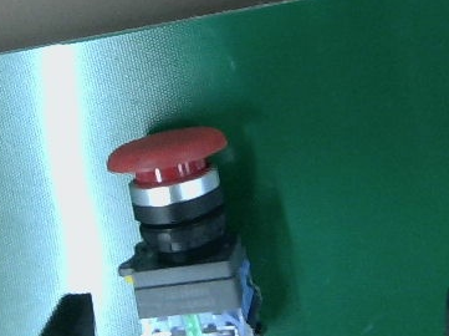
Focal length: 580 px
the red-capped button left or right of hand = Left
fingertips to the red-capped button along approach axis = 2.7 centimetres
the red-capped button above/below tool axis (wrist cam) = 3.5 centimetres up
